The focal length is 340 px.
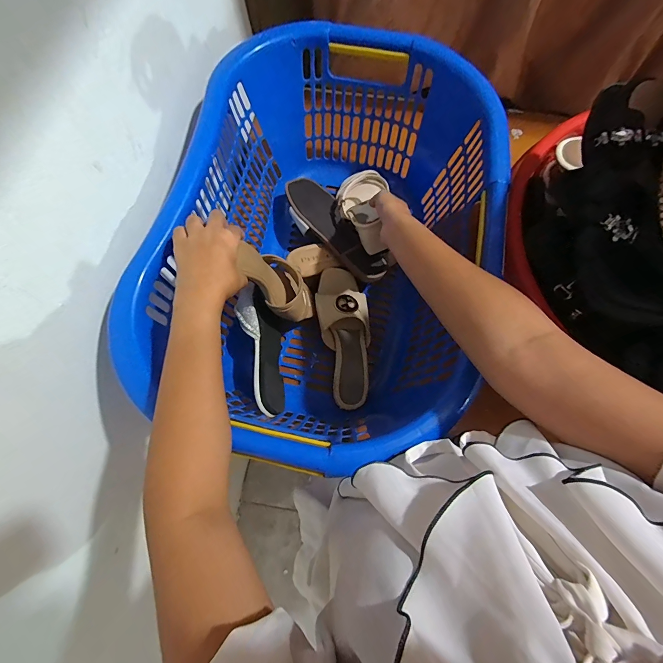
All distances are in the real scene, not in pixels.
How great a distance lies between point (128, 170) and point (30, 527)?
405mm

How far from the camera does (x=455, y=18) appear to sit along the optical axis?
615 mm

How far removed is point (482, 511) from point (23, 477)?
43.3 cm

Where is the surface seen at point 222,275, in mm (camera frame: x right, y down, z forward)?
(-109, -56, 337)

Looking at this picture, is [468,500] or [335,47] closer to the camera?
[468,500]

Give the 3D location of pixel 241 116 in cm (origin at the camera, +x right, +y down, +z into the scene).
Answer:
(-13.9, -33.3, 52.1)

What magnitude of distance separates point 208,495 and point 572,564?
0.24 metres

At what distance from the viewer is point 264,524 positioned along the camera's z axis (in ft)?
4.07

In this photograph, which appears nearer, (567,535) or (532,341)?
(567,535)

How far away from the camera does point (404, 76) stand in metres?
0.53

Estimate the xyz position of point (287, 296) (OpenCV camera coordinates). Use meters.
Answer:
(-0.071, -0.057, 0.544)

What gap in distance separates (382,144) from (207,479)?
2.036 ft

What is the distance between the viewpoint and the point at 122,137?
37.9cm

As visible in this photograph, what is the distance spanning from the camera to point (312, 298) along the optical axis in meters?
0.57

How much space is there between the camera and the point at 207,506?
26.7 cm

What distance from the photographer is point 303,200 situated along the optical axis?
0.60 m

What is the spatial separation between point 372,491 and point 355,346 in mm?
324

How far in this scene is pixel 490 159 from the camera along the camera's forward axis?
421 millimetres

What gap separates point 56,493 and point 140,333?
20.8cm

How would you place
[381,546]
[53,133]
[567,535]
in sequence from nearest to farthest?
[567,535], [381,546], [53,133]

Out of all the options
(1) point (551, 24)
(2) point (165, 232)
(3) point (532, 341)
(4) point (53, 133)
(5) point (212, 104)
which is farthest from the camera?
(1) point (551, 24)

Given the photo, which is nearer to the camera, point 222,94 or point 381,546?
point 381,546

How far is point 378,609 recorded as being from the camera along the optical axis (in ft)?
0.61
